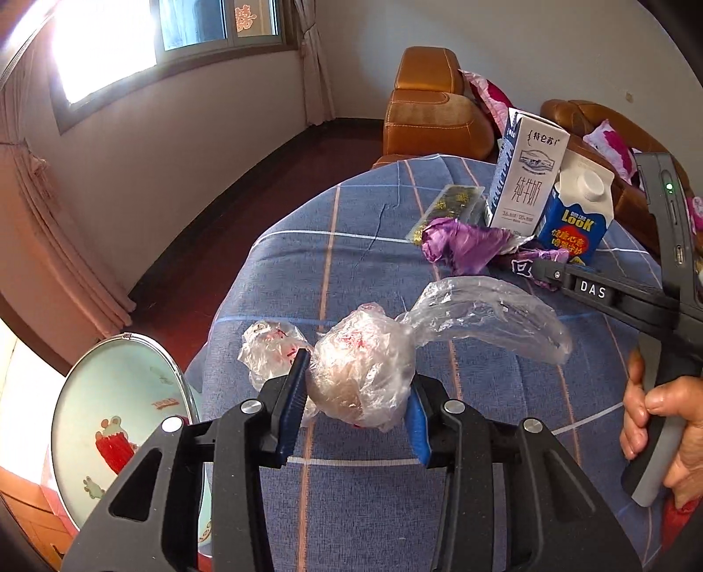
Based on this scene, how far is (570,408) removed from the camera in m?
0.134

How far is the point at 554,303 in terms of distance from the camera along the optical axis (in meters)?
0.195

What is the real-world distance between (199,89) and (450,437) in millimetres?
1560

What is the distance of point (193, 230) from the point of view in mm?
1218

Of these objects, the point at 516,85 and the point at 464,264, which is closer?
the point at 464,264

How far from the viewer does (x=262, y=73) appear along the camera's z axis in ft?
4.251

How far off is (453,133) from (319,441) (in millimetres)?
1028

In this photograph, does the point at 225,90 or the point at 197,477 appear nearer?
the point at 197,477

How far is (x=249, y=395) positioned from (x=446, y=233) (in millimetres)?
184

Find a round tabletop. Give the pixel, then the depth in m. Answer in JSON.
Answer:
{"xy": [352, 246], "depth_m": 0.236}

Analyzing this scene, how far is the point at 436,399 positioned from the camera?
0.083m

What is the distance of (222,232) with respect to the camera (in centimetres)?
132.2

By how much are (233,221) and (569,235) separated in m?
1.509

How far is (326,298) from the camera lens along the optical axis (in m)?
0.201

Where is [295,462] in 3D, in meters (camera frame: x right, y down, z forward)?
(-0.031, 0.095, 0.125)

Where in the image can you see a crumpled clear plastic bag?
(364, 379)

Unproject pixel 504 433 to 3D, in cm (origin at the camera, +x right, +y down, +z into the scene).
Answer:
(4.7, 4.5, 6.6)

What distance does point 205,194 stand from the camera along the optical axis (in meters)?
1.249
